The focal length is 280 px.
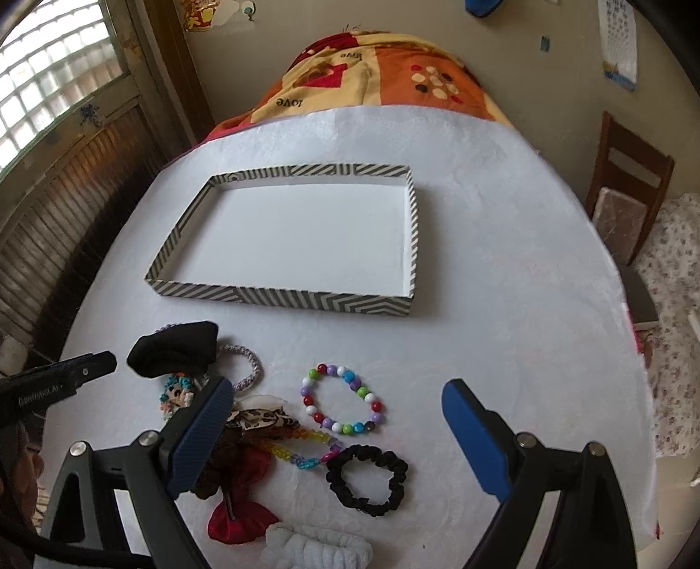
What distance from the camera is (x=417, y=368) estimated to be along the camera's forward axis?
0.243 metres

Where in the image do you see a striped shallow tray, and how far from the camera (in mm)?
(279, 302), 281 mm

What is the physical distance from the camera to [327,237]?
344mm

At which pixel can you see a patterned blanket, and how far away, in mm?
(370, 76), 479 mm

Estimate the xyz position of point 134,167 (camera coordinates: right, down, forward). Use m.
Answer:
(-0.543, -0.314, 0.515)

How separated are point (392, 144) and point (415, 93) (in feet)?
0.520

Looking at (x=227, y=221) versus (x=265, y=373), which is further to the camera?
(x=227, y=221)

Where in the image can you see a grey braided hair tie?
[251,361]

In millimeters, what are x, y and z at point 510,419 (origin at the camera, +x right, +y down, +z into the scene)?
(149, 120, 204)

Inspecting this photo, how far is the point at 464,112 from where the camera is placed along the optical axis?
17.11 inches

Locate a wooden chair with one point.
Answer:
(631,172)

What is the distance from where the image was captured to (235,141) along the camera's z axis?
460mm

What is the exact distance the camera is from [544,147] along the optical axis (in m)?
0.661

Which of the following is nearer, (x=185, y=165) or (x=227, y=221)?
(x=227, y=221)

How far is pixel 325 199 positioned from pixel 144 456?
381mm

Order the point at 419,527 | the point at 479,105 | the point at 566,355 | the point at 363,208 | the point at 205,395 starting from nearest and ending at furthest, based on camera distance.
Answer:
the point at 205,395 < the point at 419,527 < the point at 566,355 < the point at 363,208 < the point at 479,105

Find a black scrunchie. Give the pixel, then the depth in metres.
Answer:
(370,505), 0.164 metres

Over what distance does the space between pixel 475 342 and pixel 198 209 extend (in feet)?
1.402

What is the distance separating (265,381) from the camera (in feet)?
0.801

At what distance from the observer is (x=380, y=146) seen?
0.419 m

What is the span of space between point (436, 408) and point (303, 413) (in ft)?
0.386

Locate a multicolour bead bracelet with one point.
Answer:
[307,400]

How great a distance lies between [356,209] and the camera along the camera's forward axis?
0.372 meters
